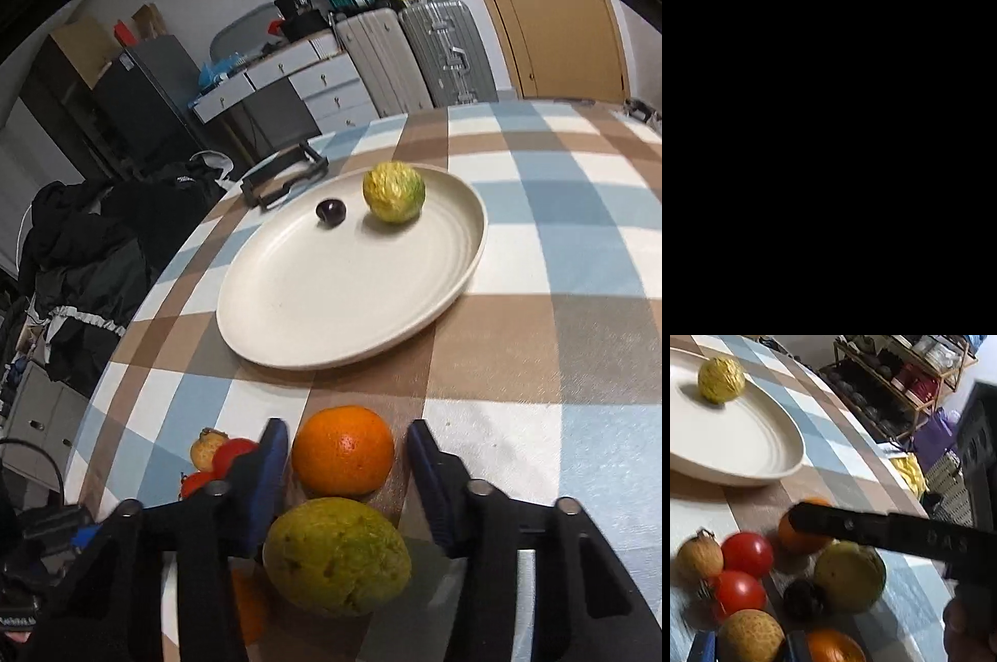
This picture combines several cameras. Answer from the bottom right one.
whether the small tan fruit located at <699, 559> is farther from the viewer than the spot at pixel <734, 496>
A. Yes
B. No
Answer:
B.
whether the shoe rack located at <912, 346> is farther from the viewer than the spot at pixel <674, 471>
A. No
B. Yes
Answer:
B.
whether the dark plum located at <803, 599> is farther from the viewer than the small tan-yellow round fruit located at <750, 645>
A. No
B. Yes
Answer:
B.
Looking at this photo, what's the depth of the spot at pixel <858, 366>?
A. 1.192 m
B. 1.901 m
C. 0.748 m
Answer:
B.
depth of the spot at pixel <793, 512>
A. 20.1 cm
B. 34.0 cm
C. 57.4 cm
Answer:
A.
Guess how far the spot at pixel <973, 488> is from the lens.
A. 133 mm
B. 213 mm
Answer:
B.
